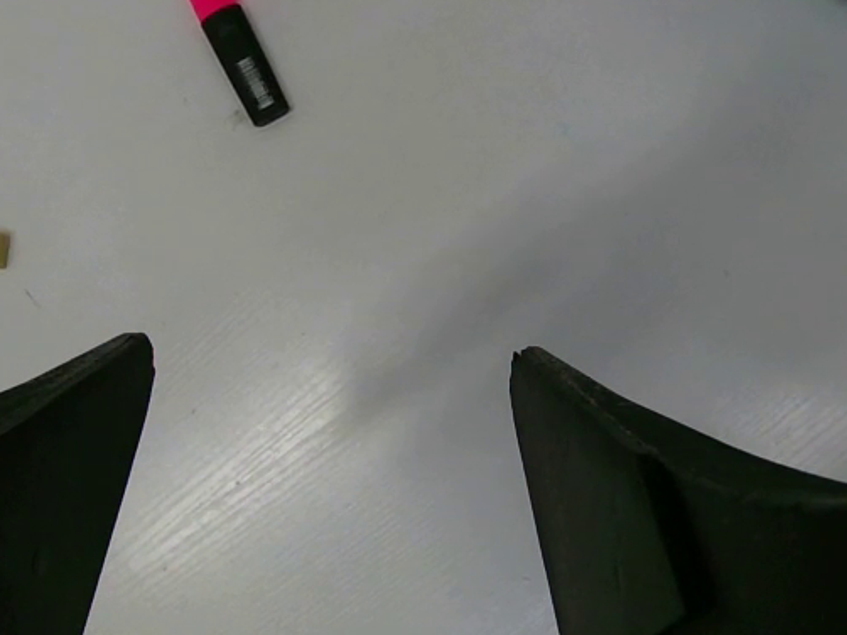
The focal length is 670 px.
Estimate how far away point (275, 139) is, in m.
0.40
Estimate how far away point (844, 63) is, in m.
0.37
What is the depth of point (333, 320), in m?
0.39
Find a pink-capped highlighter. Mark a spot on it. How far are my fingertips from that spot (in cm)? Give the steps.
Where the fingertips would meet: pixel (327, 355), depth ≈ 14.9 cm
Pink-capped highlighter: pixel (238, 44), depth ≈ 39.5 cm
Ahead = object depth − fingertip depth = 39.5 − 14.9 = 24.6 cm
Right of the fingertips ≈ -6.3 cm
Down from the fingertips ≈ -15.8 cm
Total distance = √(ahead² + right² + down²) = √(24.6² + (-6.3)² + (-15.8)²) = 29.9 cm
